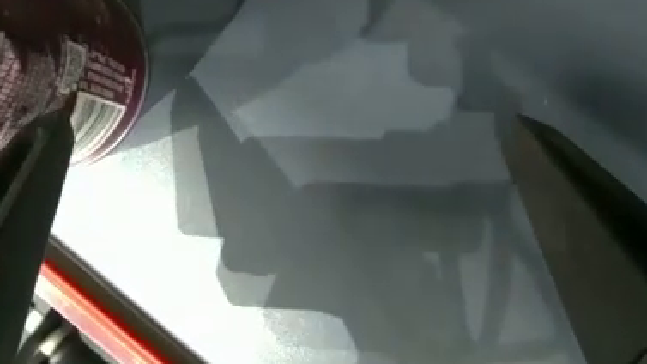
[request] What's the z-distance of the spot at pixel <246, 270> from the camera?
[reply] 18.7 centimeters
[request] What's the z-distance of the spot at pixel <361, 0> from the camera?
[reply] 19.2 centimeters
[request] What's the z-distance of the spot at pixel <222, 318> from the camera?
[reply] 18.5 centimeters
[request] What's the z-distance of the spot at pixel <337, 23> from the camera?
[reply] 19.2 centimeters
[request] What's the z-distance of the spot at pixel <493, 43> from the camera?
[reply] 19.2 centimeters
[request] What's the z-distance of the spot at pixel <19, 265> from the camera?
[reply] 9.1 centimeters
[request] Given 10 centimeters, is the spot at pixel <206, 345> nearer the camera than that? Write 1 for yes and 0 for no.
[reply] 0
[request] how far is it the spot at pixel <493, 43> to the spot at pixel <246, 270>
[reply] 11.2 centimeters
